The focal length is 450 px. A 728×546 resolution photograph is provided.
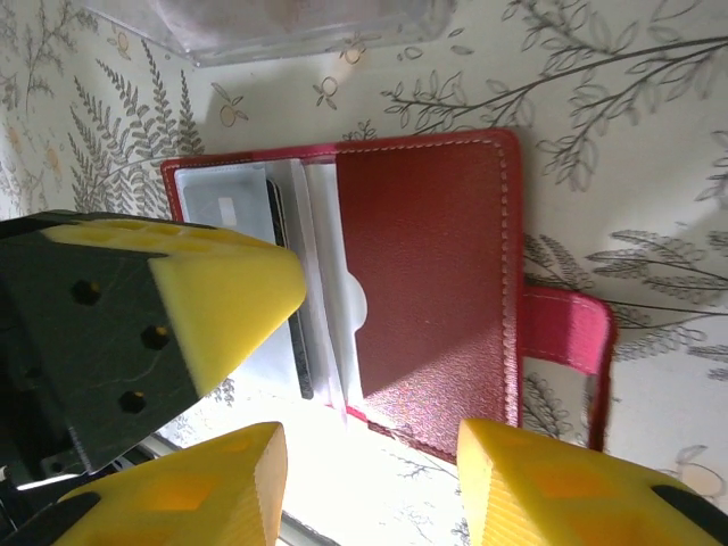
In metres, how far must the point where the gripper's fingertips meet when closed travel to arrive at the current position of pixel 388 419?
0.073

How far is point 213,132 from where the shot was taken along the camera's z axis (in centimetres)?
17.7

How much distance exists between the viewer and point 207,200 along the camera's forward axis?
172mm

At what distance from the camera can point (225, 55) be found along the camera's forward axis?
159mm

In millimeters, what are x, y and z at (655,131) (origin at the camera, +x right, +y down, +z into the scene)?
(61, -30, 93)

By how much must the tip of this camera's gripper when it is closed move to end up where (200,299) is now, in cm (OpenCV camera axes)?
(-4.0, -2.9, 1.0)

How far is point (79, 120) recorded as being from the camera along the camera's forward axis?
241mm

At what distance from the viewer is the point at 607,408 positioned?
0.382ft

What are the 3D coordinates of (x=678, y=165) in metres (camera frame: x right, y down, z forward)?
(0.065, -0.022, 0.092)

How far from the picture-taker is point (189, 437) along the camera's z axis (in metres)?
0.288

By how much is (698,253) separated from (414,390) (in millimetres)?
89

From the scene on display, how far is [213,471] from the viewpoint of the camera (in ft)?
0.231

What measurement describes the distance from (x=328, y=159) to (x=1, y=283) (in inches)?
3.58

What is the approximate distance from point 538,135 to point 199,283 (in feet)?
0.288

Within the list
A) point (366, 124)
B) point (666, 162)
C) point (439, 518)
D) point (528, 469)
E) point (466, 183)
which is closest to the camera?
point (528, 469)

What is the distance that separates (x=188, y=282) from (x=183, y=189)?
0.095 meters

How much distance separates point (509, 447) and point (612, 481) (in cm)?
1.6

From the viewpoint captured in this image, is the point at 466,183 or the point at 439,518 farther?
the point at 439,518

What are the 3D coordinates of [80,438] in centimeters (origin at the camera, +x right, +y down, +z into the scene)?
(-6.9, 4.0, 10.6)

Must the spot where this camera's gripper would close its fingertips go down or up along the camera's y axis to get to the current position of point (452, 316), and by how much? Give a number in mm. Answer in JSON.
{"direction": "up", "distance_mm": 23}

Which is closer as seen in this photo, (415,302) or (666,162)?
(666,162)

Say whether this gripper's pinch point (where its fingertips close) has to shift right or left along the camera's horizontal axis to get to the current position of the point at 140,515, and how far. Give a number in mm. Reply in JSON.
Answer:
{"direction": "left", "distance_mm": 31}

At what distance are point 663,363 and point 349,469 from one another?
135 millimetres

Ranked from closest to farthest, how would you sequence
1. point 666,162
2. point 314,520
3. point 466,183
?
1. point 666,162
2. point 466,183
3. point 314,520

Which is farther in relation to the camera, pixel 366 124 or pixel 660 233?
pixel 366 124

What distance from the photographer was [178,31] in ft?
0.561

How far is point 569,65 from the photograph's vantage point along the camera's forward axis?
0.322 feet
